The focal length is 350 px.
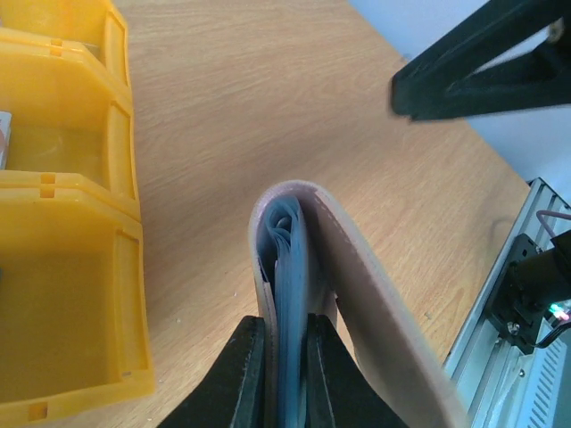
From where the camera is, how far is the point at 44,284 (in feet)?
0.796

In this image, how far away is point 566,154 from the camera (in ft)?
2.050

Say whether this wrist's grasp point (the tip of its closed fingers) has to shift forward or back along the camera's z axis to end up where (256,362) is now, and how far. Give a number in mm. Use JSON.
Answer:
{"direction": "back", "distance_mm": 27}

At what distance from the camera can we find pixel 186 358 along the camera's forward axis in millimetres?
260

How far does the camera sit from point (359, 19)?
69.9 centimetres

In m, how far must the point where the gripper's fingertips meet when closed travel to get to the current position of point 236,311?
0.209

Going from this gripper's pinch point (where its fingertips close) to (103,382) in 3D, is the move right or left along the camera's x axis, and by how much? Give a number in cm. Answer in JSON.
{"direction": "left", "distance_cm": 11.3}

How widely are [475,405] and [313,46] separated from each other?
1.741ft

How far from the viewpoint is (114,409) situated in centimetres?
22.6

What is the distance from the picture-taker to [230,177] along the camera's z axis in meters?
0.361

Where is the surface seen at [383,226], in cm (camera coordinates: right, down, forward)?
(12.1, 1.9, 42.1)

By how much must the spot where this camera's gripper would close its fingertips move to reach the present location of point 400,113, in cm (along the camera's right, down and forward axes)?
(3.4, -6.2, 0.6)

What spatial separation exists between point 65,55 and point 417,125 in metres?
0.503

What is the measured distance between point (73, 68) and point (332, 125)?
1.035ft

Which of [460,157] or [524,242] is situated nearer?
[524,242]

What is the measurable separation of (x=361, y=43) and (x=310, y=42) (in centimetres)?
13.3

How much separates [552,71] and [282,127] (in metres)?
0.340

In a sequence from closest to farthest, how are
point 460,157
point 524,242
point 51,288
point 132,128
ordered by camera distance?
point 51,288, point 132,128, point 524,242, point 460,157

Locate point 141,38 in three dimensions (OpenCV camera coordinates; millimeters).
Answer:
(-167, -204, 408)

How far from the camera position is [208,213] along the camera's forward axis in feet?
1.080

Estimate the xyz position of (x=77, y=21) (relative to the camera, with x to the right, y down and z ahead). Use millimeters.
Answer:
(-205, -189, 345)

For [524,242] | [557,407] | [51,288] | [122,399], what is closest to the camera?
[122,399]

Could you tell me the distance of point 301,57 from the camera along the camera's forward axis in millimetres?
532

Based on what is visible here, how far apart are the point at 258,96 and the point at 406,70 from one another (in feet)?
1.226

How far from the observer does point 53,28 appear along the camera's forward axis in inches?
13.57

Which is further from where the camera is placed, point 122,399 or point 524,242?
point 524,242

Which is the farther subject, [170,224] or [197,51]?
[197,51]
